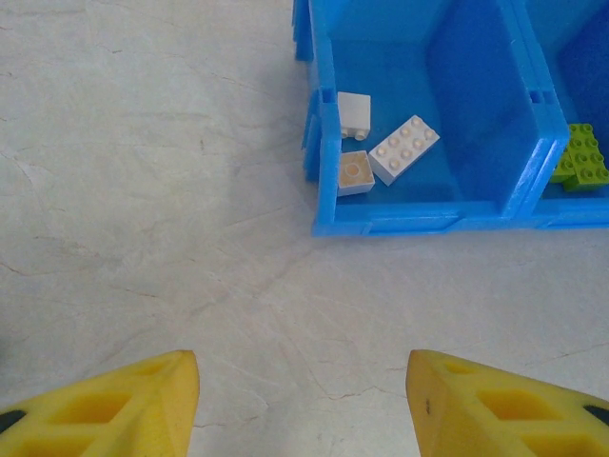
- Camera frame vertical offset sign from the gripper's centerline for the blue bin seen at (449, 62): Up
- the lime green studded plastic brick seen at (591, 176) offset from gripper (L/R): Right: 26.6 centimeters
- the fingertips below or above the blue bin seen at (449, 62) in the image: Below
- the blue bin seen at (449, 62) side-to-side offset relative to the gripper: Right: 14.2 centimeters
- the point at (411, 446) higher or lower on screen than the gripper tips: Lower
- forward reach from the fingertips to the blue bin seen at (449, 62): 31.4 centimeters
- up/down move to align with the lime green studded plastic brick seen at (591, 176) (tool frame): Down: 3.2 centimeters
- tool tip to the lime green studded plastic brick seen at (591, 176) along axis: 25.5 centimeters
